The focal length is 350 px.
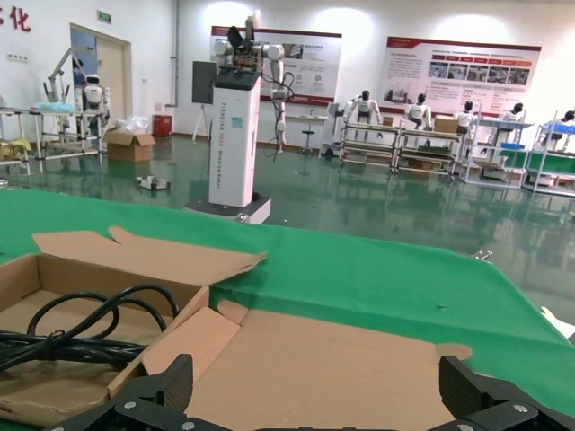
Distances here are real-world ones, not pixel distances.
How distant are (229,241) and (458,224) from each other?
3.48 metres

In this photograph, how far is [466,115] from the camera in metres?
5.61

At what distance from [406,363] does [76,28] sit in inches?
259.53

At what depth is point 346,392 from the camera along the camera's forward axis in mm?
332

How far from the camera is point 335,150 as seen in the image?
250.25 inches

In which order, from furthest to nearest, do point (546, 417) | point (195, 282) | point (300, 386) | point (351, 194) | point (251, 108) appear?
point (351, 194), point (251, 108), point (195, 282), point (300, 386), point (546, 417)

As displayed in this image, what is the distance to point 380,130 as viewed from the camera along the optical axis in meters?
5.87

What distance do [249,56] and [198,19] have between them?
15.769 feet

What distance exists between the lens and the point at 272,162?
18.824 ft

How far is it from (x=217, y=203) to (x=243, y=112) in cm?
71.7

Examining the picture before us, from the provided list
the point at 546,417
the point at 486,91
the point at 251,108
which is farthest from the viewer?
the point at 486,91

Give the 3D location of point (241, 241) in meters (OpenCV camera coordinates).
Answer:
(-0.097, 0.047, 0.708)

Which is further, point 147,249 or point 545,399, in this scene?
point 147,249

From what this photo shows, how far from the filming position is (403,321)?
476 mm

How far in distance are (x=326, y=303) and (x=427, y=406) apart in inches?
8.09

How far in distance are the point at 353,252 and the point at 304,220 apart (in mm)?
2681

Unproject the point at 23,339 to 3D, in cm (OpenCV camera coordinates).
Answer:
(-25.8, 11.9, 33.7)

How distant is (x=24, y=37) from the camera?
180.42 inches

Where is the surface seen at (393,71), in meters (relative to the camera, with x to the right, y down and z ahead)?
(1.797, -2.541, 6.075)

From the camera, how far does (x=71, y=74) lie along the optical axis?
16.930 feet

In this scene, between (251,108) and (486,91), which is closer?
(251,108)

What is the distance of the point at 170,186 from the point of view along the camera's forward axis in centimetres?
409.7
